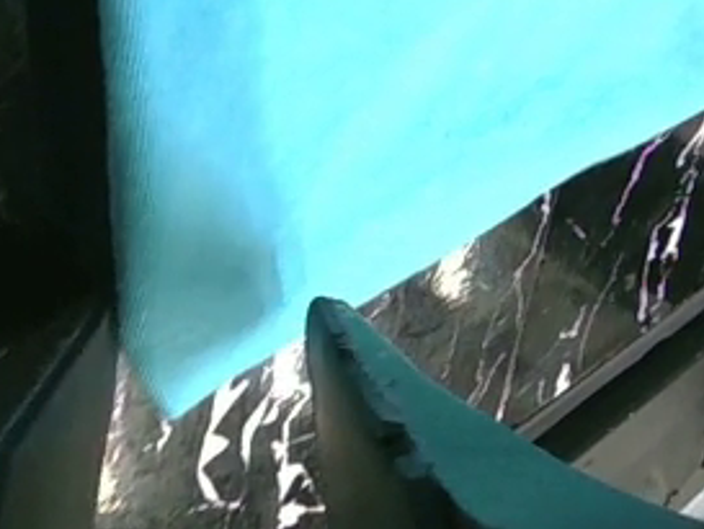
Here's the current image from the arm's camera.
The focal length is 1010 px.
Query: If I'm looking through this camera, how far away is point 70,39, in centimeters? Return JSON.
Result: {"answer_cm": 12.1}
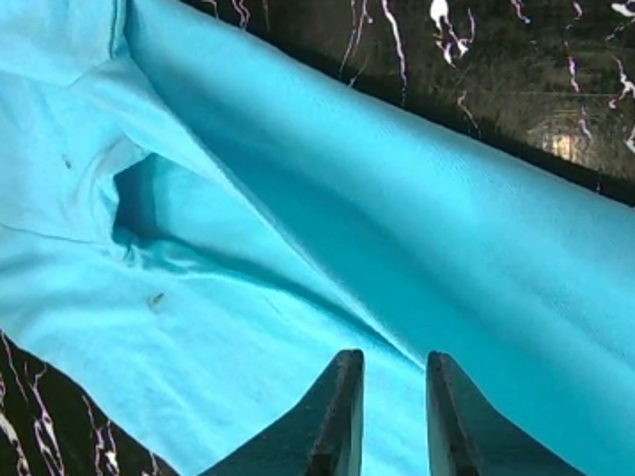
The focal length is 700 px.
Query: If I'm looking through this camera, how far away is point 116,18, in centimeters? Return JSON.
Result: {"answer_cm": 27.4}
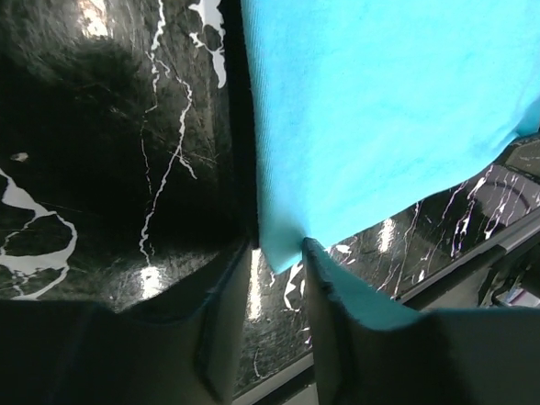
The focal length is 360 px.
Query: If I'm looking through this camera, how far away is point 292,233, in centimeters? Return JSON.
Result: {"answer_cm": 15.0}
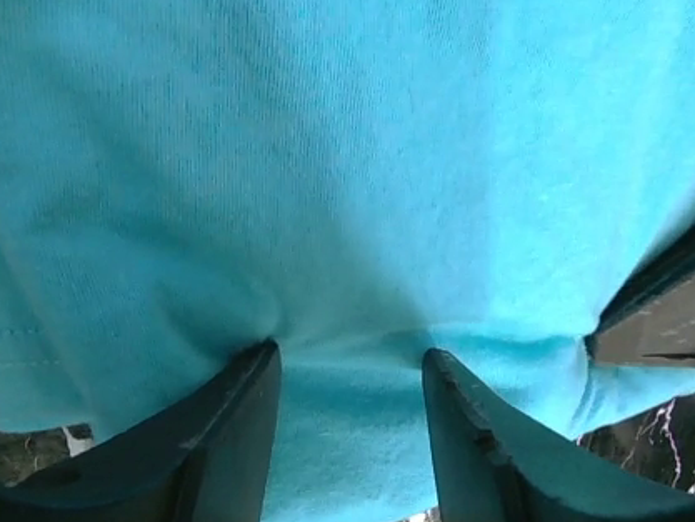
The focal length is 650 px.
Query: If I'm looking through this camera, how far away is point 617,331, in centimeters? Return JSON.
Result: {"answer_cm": 17.8}
